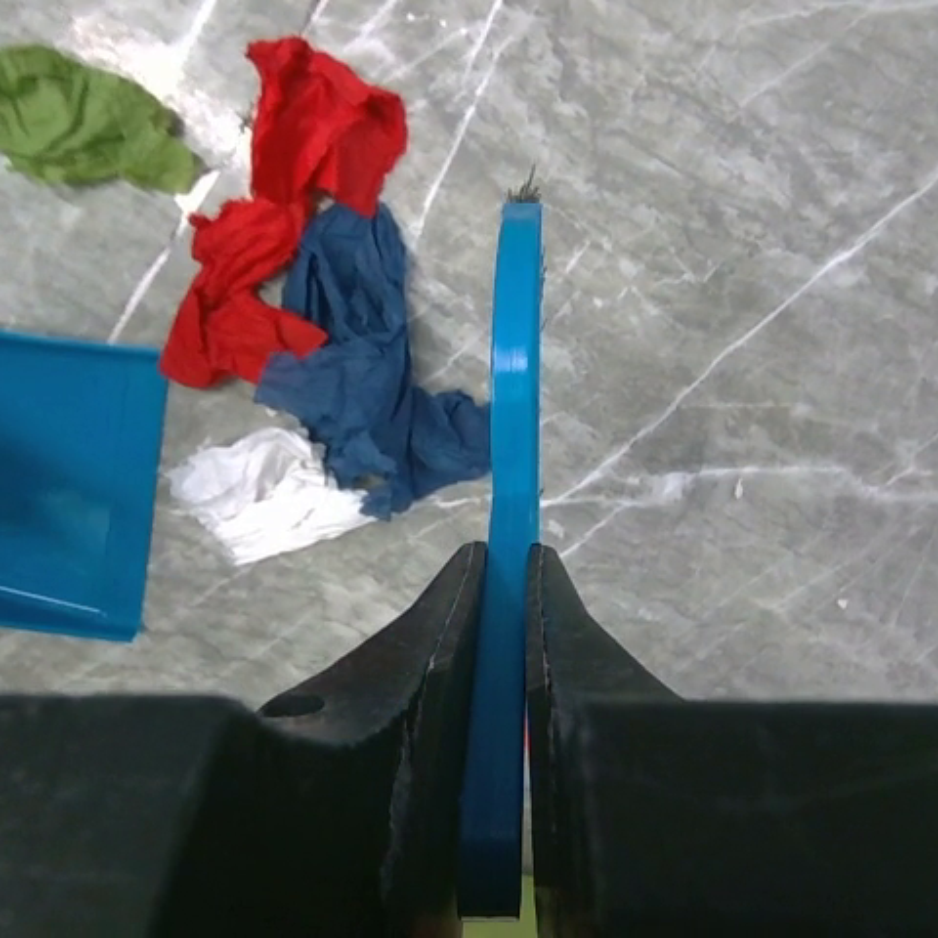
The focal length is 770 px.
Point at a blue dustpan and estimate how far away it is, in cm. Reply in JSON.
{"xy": [26, 438], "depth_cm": 31.7}
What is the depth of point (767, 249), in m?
0.329
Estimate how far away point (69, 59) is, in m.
0.289
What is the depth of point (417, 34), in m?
0.303
